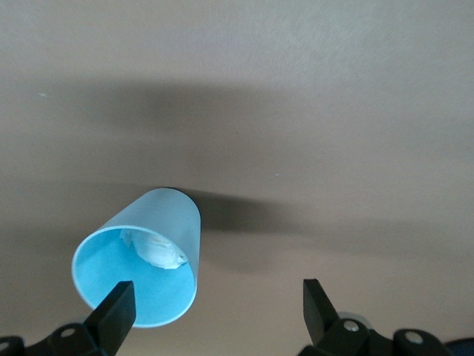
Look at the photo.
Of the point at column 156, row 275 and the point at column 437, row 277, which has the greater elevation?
The point at column 156, row 275.
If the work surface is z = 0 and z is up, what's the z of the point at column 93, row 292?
7.0 cm.
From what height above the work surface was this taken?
21.6 cm.
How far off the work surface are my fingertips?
8.5 cm.
